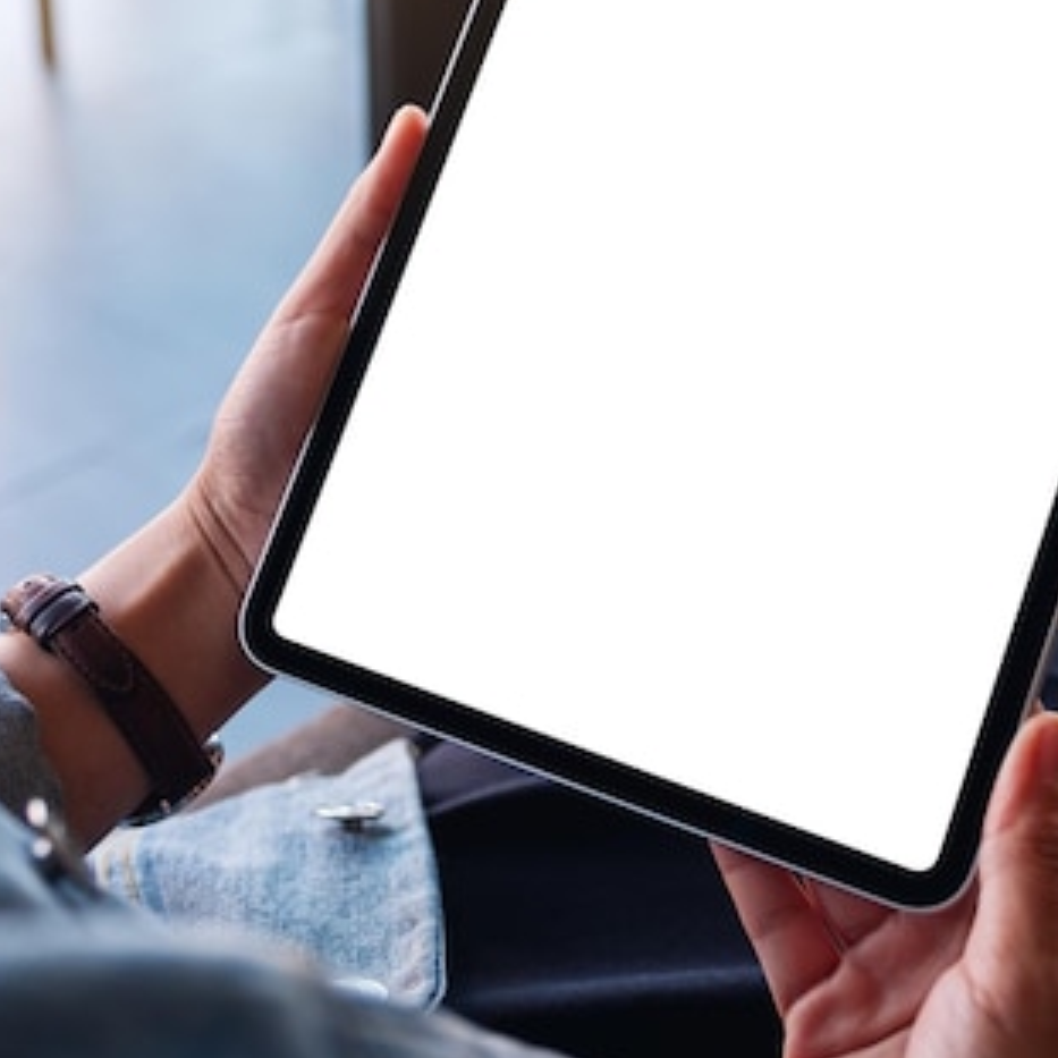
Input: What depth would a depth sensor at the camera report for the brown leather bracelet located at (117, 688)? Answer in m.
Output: Close to 0.792 metres.
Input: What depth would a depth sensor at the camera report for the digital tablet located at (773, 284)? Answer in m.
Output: Close to 0.745 metres.
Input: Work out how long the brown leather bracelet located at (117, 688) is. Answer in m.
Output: close to 0.067 metres
